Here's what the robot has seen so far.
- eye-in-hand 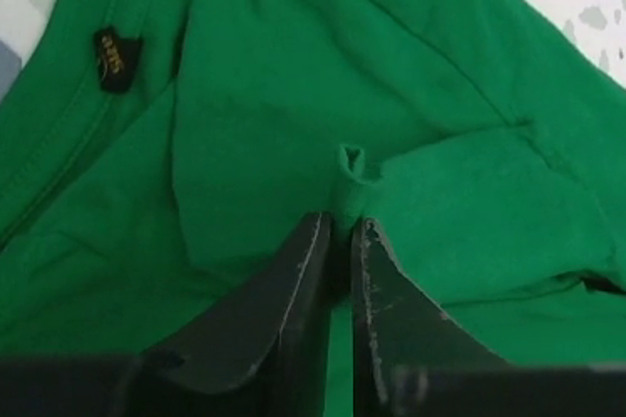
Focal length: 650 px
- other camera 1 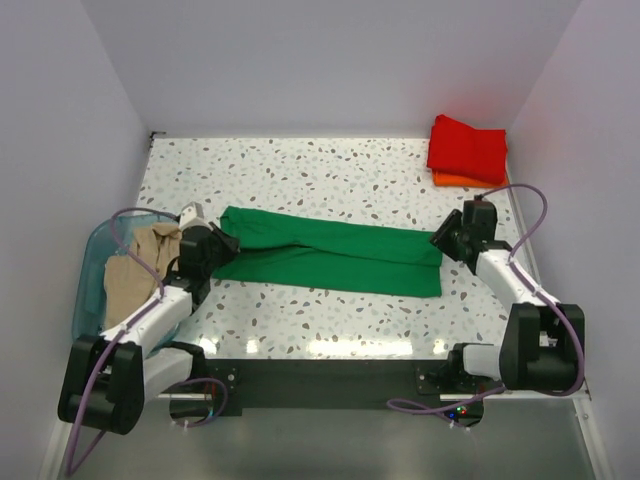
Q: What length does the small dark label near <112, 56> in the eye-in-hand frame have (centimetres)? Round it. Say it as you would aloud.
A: Two centimetres.
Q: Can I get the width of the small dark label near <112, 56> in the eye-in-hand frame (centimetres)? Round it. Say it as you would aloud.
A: One centimetre.
